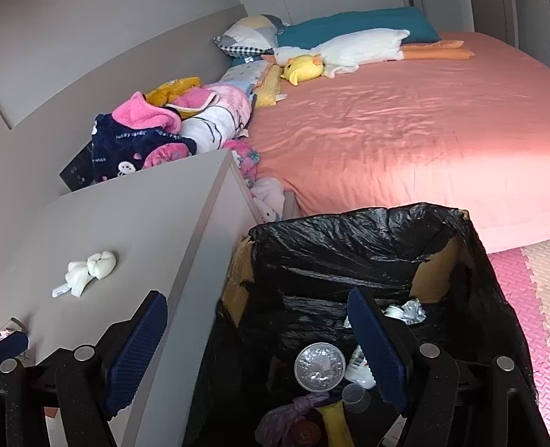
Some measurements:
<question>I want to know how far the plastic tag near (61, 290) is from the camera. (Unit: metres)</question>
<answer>0.294m</answer>
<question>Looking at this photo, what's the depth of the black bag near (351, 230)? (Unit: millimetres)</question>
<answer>388mm</answer>
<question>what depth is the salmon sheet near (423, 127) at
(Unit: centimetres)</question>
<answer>80.3cm</answer>
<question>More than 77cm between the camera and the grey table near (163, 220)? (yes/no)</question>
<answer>No</answer>
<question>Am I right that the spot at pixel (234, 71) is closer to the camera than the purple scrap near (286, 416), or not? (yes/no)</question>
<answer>No</answer>
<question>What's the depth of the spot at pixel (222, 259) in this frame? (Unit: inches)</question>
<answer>14.7in</answer>
